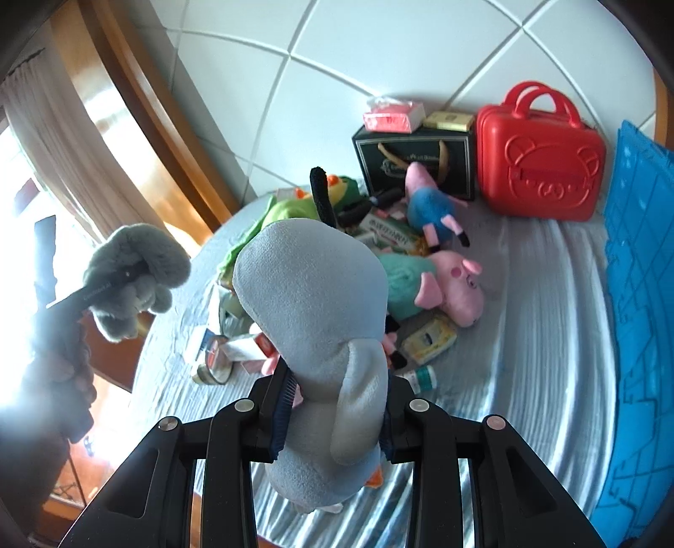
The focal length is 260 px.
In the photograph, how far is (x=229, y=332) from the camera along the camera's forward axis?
1.733 ft

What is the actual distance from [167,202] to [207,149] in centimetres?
29.2

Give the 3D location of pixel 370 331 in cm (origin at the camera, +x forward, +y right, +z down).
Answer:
(9.4, 1.4, 1.6)

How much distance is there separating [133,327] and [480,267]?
469mm

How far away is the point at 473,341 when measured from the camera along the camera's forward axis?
347 mm

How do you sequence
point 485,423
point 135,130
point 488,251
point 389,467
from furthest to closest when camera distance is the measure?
point 135,130 > point 488,251 > point 389,467 > point 485,423

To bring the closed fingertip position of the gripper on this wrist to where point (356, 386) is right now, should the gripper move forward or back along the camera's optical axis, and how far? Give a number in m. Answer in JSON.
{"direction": "back", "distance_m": 0.049}

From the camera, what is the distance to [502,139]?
13.19 inches

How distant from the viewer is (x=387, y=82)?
483 millimetres

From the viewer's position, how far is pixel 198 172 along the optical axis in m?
0.773

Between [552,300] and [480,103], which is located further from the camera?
[480,103]

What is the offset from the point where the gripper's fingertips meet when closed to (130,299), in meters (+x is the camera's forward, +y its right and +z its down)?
(0.079, -0.209, -0.025)

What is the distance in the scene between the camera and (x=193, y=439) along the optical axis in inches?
2.47

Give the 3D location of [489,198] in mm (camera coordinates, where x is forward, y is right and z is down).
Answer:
(455, 334, -190)

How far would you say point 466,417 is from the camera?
0.286 m

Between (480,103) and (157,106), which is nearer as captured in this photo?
(480,103)

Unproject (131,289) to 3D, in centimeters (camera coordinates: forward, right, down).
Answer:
(21.2, -21.0, 0.1)

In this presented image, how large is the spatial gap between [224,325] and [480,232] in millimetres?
564

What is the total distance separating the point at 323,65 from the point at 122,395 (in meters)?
2.477

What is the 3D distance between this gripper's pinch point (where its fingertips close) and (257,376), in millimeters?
360

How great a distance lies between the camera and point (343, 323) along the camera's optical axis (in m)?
0.091

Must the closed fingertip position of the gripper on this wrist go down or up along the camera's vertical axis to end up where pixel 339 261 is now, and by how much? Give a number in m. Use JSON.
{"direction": "up", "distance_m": 0.046}

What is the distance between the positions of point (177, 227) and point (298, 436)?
1209 mm

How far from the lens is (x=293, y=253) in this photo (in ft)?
0.310

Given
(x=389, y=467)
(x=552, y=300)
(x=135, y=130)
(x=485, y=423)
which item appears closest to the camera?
(x=485, y=423)

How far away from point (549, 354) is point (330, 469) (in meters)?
0.391

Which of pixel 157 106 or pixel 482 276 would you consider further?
pixel 157 106
